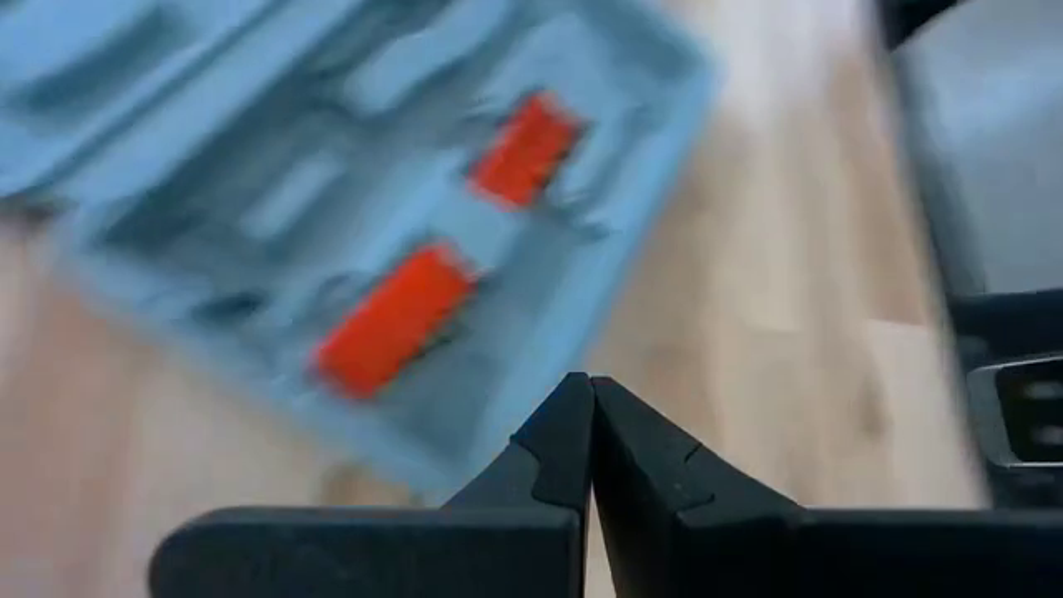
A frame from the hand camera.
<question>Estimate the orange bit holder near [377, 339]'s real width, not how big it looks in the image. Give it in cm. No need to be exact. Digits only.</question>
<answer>2</answer>
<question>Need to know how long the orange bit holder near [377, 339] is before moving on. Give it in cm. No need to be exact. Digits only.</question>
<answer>5</answer>
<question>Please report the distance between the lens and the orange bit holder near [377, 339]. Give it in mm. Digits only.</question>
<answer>155</answer>
